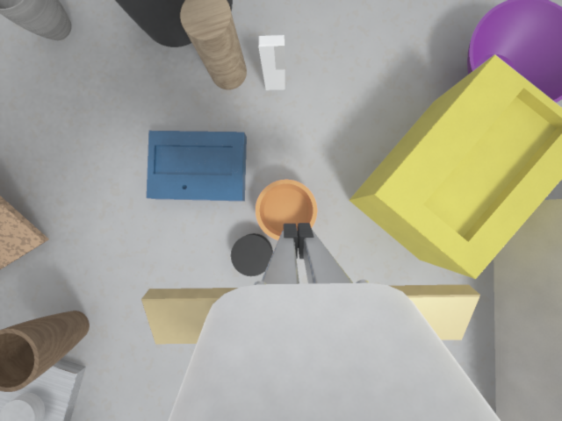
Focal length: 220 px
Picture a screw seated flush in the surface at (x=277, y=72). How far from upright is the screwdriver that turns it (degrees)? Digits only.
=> 90
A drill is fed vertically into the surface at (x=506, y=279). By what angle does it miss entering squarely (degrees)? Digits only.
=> 90
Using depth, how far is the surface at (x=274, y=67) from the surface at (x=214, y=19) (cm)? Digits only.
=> 5
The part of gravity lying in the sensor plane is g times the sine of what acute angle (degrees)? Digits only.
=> 2
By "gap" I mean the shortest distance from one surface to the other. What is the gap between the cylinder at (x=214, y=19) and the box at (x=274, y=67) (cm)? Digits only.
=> 2
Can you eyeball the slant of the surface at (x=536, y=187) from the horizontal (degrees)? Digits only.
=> 0
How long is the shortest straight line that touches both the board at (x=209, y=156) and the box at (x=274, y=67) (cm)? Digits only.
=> 5
